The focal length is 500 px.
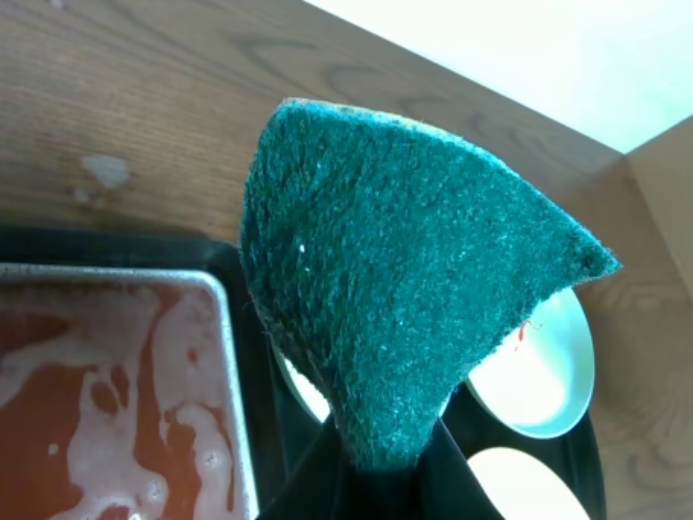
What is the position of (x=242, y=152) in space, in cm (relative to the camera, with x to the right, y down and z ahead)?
(-8.2, -8.6, 40.1)

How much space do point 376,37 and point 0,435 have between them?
0.551 m

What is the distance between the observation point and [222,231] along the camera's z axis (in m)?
0.358

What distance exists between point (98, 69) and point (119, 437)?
0.821ft

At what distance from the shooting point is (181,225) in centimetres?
34.2

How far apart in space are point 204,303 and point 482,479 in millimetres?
255

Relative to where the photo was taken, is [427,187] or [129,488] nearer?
[427,187]

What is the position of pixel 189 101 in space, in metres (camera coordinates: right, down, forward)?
(-0.121, -0.123, 0.392)

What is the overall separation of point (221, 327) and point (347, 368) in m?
0.250

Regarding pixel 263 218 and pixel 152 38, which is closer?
pixel 263 218

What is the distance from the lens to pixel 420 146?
8.3cm

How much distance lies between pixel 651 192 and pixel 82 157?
98.5 cm

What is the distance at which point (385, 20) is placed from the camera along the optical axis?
0.595 metres

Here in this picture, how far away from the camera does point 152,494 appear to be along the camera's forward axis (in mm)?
256

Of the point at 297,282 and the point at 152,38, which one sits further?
the point at 152,38

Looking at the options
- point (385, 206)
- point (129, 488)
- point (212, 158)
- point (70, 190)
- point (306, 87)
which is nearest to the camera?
point (385, 206)

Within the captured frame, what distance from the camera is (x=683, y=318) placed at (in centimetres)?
80.9

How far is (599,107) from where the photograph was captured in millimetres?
823

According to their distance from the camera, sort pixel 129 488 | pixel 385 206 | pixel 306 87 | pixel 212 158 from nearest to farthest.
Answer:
pixel 385 206
pixel 129 488
pixel 212 158
pixel 306 87

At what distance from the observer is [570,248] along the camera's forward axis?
85mm

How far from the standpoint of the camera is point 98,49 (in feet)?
1.189

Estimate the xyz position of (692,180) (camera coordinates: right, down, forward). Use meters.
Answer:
(0.649, -0.150, 0.875)

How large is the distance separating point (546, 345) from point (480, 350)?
45.5 centimetres
